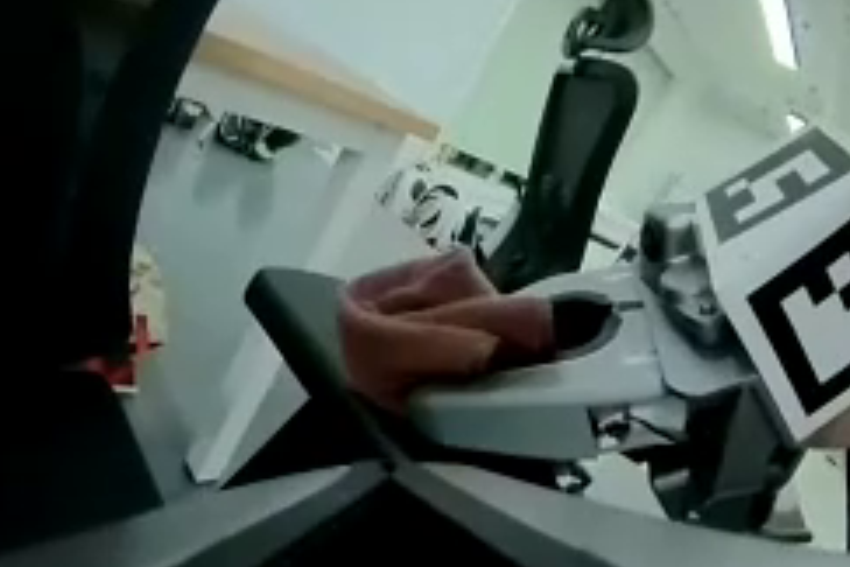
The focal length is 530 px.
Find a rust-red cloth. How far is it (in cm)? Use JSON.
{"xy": [431, 316], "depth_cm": 19.8}
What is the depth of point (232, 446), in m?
0.842
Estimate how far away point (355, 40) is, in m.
3.102
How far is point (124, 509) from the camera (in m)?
0.326
